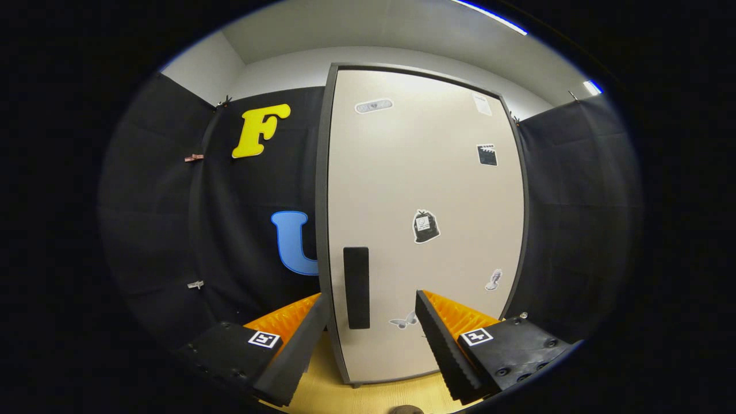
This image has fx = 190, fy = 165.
Of point <361, 295> and point <286, 184>, which is a longer way from the camera?
Point <286, 184>
So is point <244, 227> further from the camera than 2 m, would you say?
No
Next, the distance between point <530, 174> and the shoe cabinet door at <425, 224>.
1.131 m
More than 2 m between the camera and point <530, 174>?
No
Could you estimate how far the shoe cabinet door at <425, 224> is from the camera?
0.251 m
How far does point <364, 160> lie from the point of view of this shot?
0.239 m
depth of point <338, 282>
0.236 m
